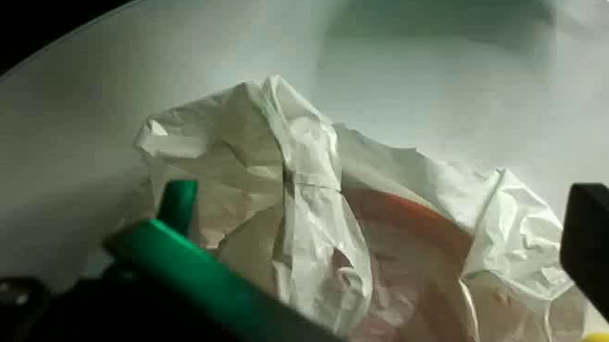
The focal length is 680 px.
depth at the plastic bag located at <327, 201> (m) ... 0.369
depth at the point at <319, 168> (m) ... 0.376
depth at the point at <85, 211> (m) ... 0.452
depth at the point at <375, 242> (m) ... 0.497
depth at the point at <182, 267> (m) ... 0.107
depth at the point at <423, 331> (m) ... 0.517
